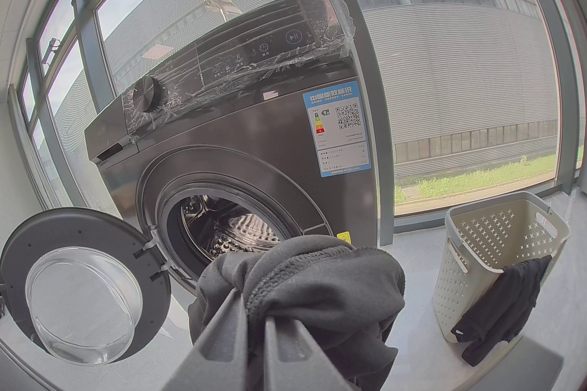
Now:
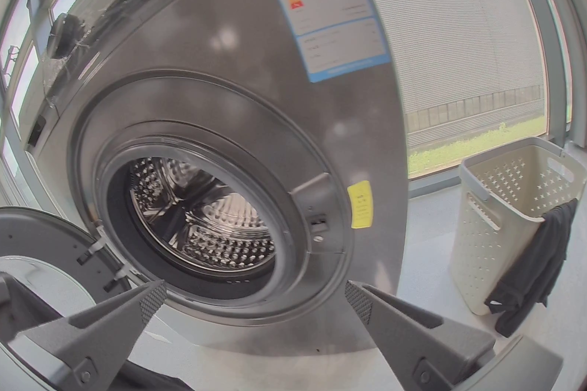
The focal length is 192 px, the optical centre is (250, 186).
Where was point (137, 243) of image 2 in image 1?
[180, 246]
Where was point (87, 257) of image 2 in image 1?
[141, 253]
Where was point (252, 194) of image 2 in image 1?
[277, 229]
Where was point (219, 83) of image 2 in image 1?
[265, 166]
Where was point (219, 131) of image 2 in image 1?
[261, 190]
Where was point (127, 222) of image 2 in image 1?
[176, 230]
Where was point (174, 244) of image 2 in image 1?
[204, 247]
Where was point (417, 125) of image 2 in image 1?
[426, 162]
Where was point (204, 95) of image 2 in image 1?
[255, 170]
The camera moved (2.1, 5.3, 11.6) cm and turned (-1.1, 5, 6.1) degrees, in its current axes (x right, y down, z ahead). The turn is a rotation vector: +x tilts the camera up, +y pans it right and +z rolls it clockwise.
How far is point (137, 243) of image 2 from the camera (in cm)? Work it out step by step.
Same point in image 1: (180, 246)
Lens distortion: too large to triangulate
Estimated depth ≈ 34.7 cm
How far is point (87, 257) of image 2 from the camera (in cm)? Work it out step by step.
Same point in image 1: (141, 253)
Lens distortion: too large to triangulate
Estimated depth ≈ 28.2 cm
